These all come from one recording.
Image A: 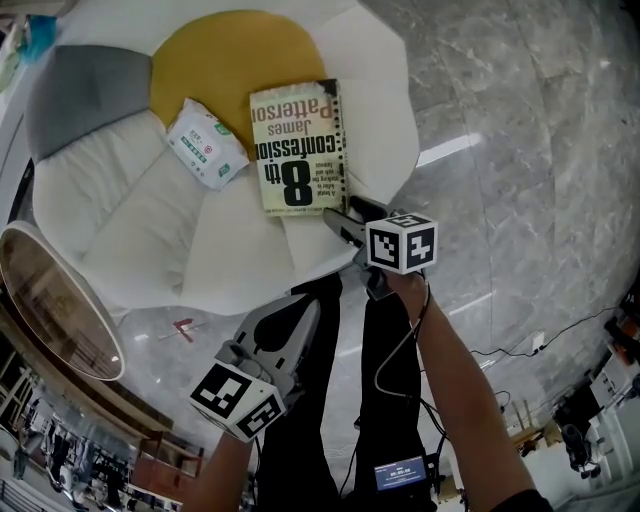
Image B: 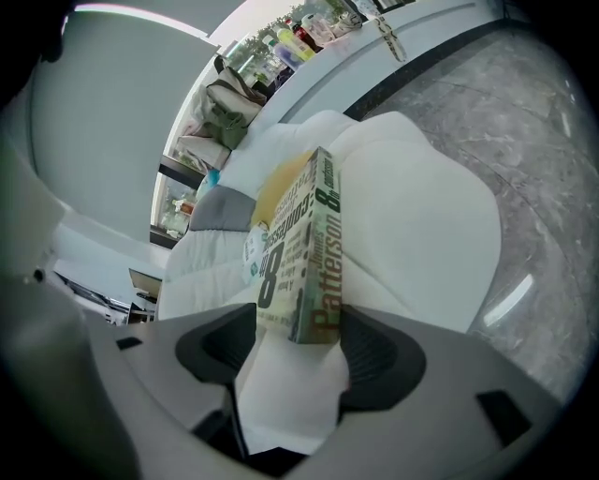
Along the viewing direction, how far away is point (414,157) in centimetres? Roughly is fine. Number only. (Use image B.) 13
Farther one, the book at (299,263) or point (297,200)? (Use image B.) point (297,200)
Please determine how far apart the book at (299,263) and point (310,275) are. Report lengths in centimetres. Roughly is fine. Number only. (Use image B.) 2
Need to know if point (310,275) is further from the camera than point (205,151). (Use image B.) no
